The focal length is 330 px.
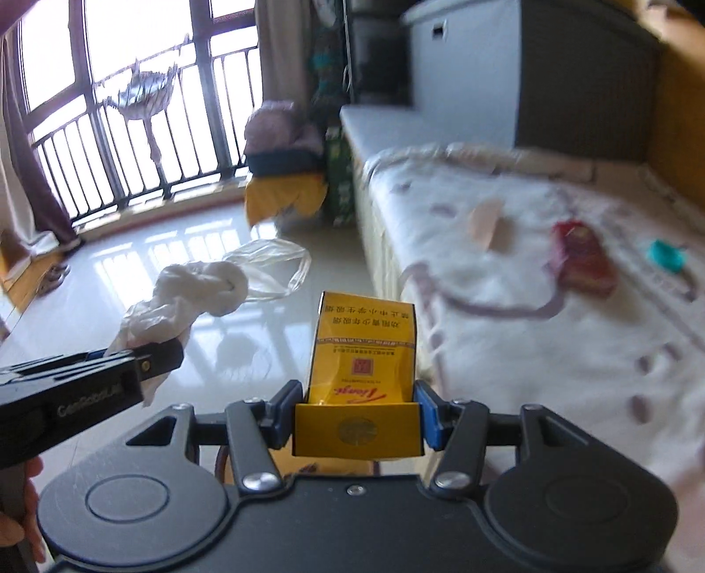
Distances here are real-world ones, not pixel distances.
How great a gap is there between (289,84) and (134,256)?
1.24m

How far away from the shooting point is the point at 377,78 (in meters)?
0.97

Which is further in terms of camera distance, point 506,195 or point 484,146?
point 484,146

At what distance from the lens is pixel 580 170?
0.44 metres

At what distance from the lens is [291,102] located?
1279 mm

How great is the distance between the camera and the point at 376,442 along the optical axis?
109 mm

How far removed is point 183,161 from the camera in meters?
1.69

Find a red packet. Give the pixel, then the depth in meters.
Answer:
(584, 260), 0.231 meters

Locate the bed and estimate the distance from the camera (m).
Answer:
(551, 353), 0.186 m

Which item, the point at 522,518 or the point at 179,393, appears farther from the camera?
the point at 179,393

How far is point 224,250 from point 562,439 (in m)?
1.55

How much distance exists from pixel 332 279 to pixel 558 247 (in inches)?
38.39

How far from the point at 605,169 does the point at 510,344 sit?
0.51 m

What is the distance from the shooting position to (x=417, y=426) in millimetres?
110

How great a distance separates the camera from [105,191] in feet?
5.53

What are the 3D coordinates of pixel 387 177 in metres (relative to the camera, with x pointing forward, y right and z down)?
(0.401, 0.036, -0.167)

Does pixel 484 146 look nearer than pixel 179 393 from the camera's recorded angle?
Yes

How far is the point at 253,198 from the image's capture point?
50.10 inches

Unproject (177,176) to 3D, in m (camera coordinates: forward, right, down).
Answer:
(1.743, -1.158, -0.831)
